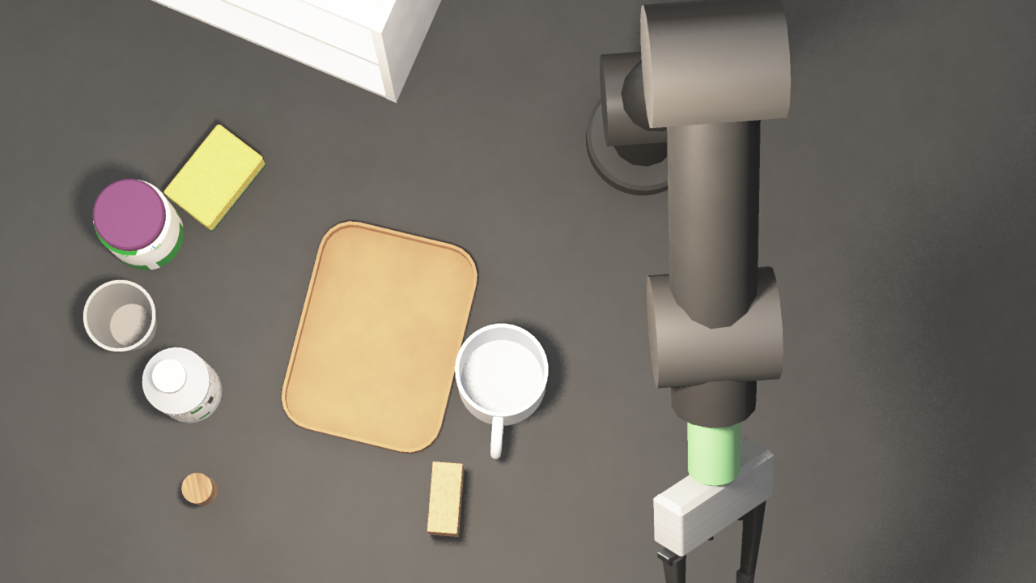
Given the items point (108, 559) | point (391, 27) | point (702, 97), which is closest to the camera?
point (702, 97)

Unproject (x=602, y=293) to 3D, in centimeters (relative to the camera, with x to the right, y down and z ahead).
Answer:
(8.3, 0.2, 227.6)

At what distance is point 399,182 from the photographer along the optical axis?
2.29 metres

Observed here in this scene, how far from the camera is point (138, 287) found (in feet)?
7.21

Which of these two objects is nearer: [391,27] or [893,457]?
[391,27]

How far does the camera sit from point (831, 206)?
2.29m

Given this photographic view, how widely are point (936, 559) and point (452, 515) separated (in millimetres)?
475

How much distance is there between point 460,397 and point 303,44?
0.39 m

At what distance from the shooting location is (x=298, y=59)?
2.30 meters

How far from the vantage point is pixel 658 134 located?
2.08 m

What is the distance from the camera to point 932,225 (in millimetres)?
2287

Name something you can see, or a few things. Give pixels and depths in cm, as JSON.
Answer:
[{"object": "jar", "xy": [137, 224], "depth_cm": 216.5}, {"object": "bottle", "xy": [181, 385], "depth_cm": 211.9}]

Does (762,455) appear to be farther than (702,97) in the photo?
Yes

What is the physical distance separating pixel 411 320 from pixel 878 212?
0.47m

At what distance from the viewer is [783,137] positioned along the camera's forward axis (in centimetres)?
229.9

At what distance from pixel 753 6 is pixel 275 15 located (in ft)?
2.41

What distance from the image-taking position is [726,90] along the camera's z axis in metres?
1.54

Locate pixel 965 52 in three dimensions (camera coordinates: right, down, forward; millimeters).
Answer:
(448, -239, 2312)
